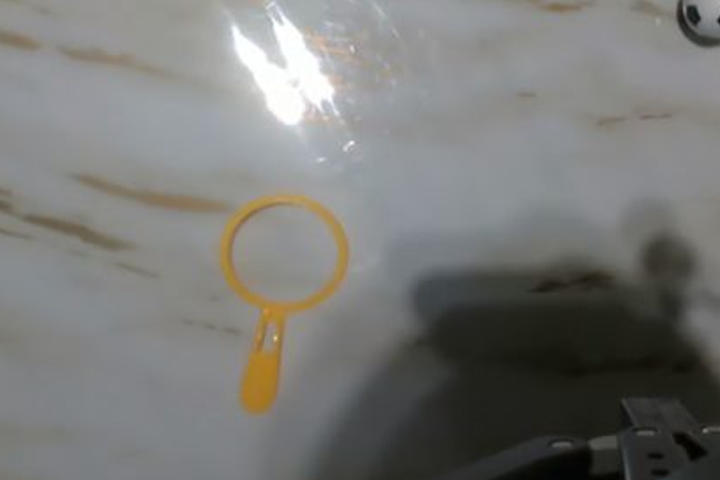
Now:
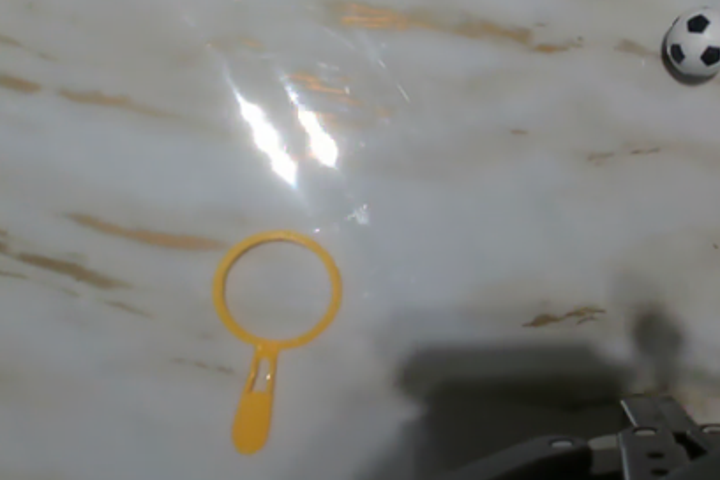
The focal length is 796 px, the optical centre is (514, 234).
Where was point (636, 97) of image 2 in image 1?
[649, 60]
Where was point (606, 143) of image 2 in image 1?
[617, 107]
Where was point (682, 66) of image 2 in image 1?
[697, 28]
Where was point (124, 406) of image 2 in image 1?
[133, 366]
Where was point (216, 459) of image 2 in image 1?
[224, 418]
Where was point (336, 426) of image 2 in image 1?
[342, 387]
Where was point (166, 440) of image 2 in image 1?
[175, 399]
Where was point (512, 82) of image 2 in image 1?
[523, 42]
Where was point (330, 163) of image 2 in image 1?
[337, 124]
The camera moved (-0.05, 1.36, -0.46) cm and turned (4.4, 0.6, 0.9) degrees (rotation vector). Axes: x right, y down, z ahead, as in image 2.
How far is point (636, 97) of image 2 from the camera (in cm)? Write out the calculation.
Same point in image 1: (649, 60)
Lens distortion: small
Corrected for the turn = (649, 60) rotated by (-4.4, -0.6, -0.9) degrees = (636, 121)
Parallax in y = 121 - 97 = 24 px
Pixels from centre = 121 - 234 = -113 px
Depth = (focal length * move down - pixels from centre * move ahead) / parallax = (796 * 1.36 - (-113) * (-0.46)) / 24 = (1082.56 - 51.98) / 24 = 1030.58 / 24 = 42.9 cm
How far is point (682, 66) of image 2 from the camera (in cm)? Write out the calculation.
Same point in image 1: (697, 28)
Lens distortion: small
Corrected for the turn = (697, 28) rotated by (-4.4, -0.6, -0.9) degrees = (683, 90)
Parallax in y = 90 - 66 = 24 px
Pixels from centre = 90 - 234 = -144 px
Depth = (focal length * move down - pixels from centre * move ahead) / parallax = (796 * 1.36 - (-144) * (-0.46)) / 24 = (1082.56 - 66.24) / 24 = 1016.32 / 24 = 42.3 cm
